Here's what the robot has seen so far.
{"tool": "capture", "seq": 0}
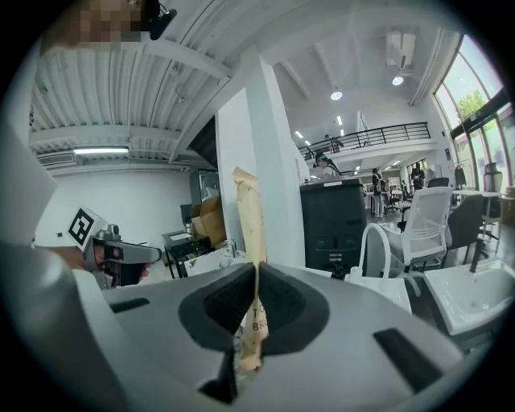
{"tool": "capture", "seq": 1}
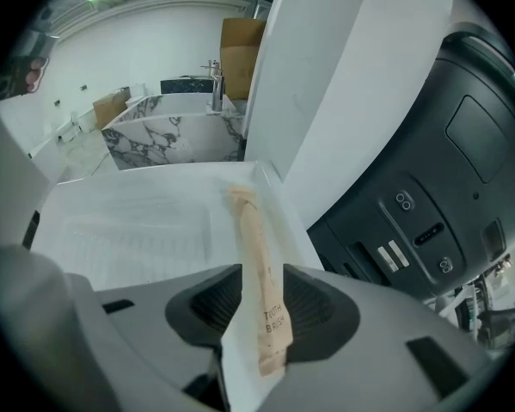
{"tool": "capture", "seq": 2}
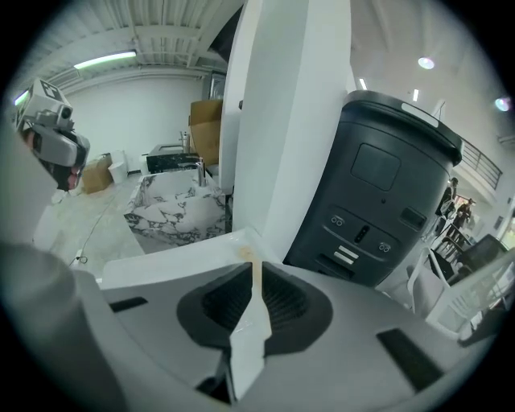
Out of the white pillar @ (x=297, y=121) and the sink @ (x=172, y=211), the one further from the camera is the sink.
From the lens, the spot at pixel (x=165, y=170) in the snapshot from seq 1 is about 18 centimeters away.
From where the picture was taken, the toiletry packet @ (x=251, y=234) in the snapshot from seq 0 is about 12 centimeters away.
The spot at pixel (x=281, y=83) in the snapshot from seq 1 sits 15 centimeters from the camera.
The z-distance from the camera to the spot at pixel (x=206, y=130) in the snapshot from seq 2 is 109 centimeters.
